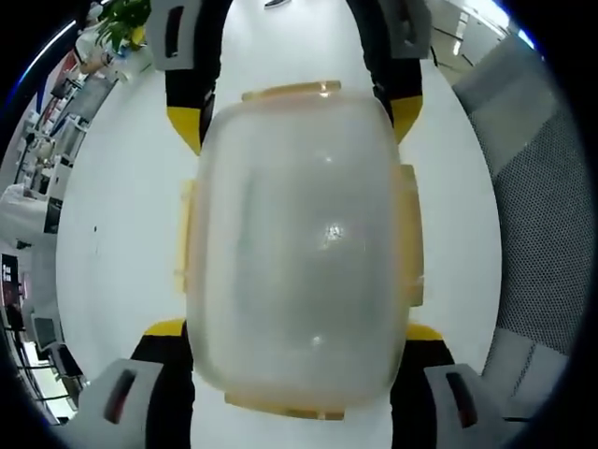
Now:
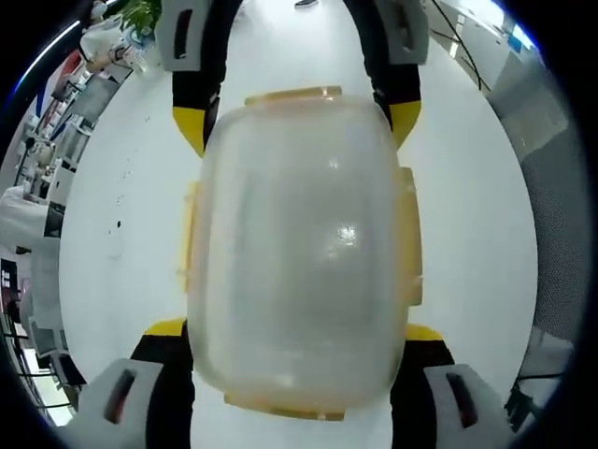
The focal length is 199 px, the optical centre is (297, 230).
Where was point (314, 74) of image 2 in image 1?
[236, 88]
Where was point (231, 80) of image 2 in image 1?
hidden
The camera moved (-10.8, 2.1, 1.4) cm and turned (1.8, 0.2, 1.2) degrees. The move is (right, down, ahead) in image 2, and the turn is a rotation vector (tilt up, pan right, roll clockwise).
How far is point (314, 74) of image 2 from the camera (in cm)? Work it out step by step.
Match in image 1: (236, 88)
Lens distortion: too large to triangulate
Depth ~ 19.6 cm
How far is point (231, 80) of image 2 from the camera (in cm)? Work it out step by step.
Match in image 1: hidden, so can't triangulate
Depth ~ 22.3 cm
